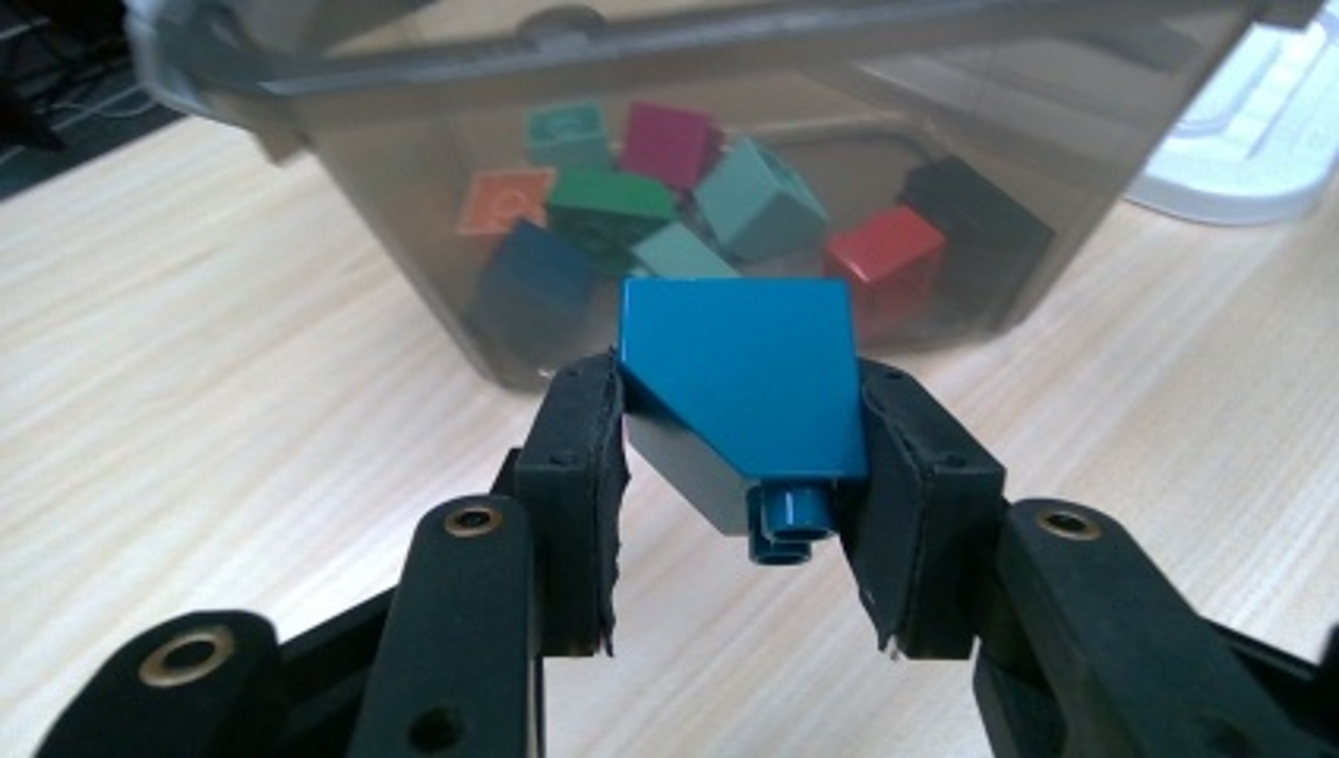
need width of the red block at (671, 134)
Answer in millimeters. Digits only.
19
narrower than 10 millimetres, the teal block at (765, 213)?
No
